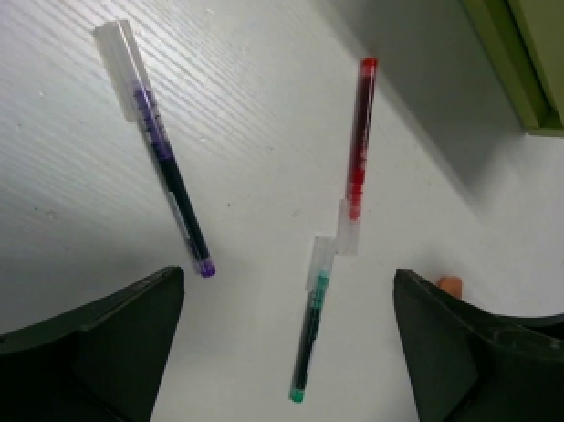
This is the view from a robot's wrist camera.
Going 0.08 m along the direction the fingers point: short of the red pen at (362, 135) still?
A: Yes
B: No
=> A: Yes
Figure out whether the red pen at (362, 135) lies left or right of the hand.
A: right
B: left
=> A: right
